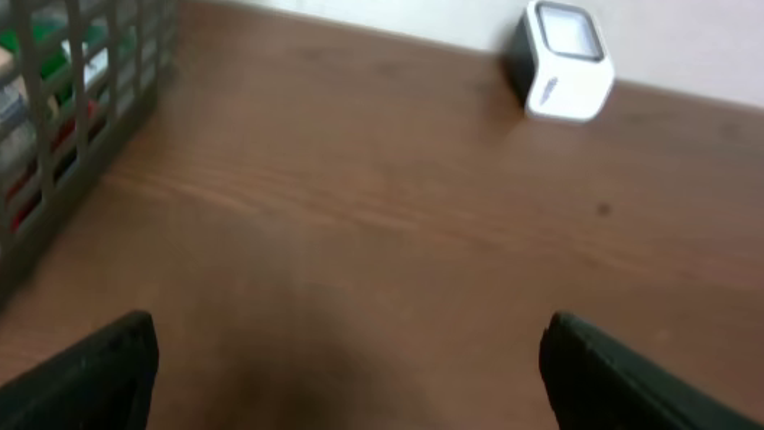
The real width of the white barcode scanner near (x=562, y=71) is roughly 12 centimetres.
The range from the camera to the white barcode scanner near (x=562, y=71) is 48 centimetres.
